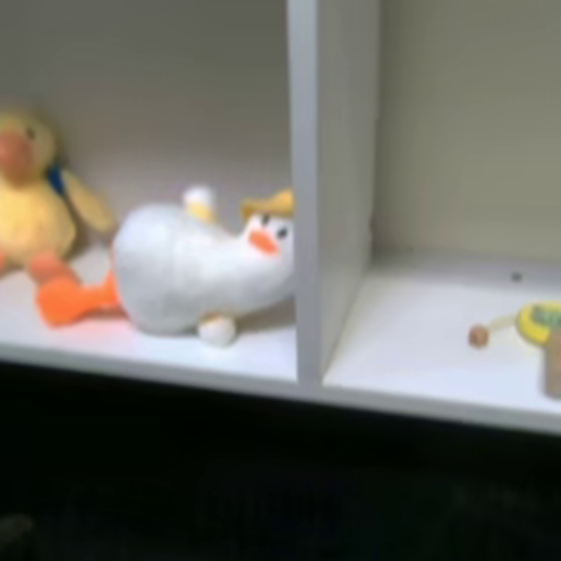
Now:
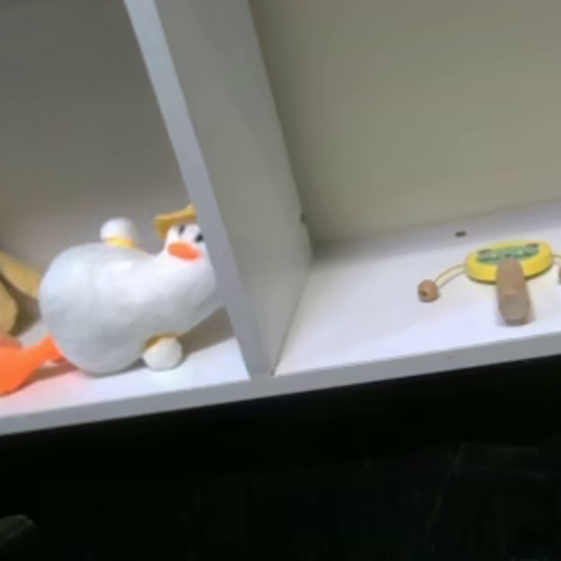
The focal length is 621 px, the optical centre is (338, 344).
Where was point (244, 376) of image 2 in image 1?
[292, 376]
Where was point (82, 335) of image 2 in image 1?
[147, 295]
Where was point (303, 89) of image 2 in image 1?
[406, 98]
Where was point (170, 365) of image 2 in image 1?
[222, 343]
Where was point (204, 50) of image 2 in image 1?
[340, 62]
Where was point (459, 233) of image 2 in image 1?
[515, 275]
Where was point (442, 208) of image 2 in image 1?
[505, 245]
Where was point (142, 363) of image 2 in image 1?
[195, 332]
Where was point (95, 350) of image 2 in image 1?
[156, 312]
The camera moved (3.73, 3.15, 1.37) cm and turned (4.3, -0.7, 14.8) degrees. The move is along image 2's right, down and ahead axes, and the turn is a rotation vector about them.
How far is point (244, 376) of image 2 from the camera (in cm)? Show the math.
Match in image 1: (292, 376)
Lens distortion: small
With the camera's turn undone = (292, 376) rotated by (-4.3, 0.7, -14.8) degrees = (315, 432)
Disparity in x = 315 - 244 = 71 px
Pixels from centre = 315 - 338 = -23 px
Depth = (focal length × move right - pixels from centre × move ahead) / disparity = (621 × 3.73 - (-23) × 1.37) / 71 = (2316.33 - (-31.51)) / 71 = 2347.84 / 71 = 33.1 cm
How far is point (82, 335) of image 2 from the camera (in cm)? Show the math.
Match in image 1: (147, 295)
Lens distortion: small
With the camera's turn undone = (147, 295) rotated by (-4.3, 0.7, -14.8) degrees = (155, 390)
Disparity in x = 155 - 82 = 73 px
Pixels from centre = 155 - 338 = -183 px
Depth = (focal length × move right - pixels from centre × move ahead) / disparity = (621 × 3.73 - (-183) × 1.37) / 73 = (2316.33 - (-250.71)) / 73 = 2567.04 / 73 = 35.2 cm
